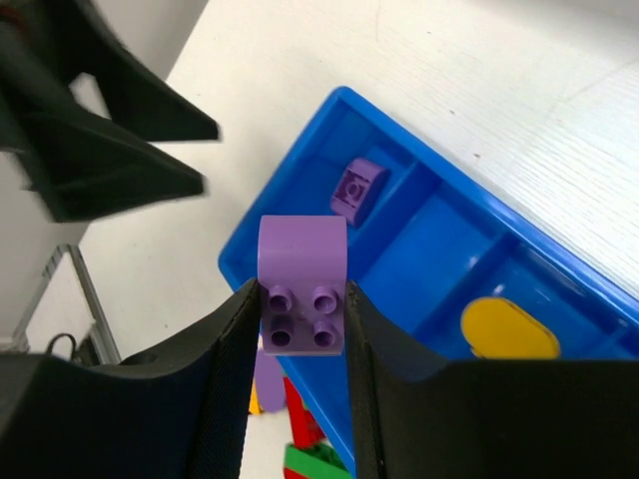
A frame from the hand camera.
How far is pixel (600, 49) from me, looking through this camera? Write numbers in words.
Twenty-nine centimetres.
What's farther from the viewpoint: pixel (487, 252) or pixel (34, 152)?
Pixel (487, 252).
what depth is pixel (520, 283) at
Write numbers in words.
Twenty-nine centimetres.
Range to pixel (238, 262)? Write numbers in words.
Thirty-eight centimetres.
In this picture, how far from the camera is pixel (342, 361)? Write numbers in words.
Thirty-five centimetres.
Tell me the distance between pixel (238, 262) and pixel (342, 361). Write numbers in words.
Fourteen centimetres.
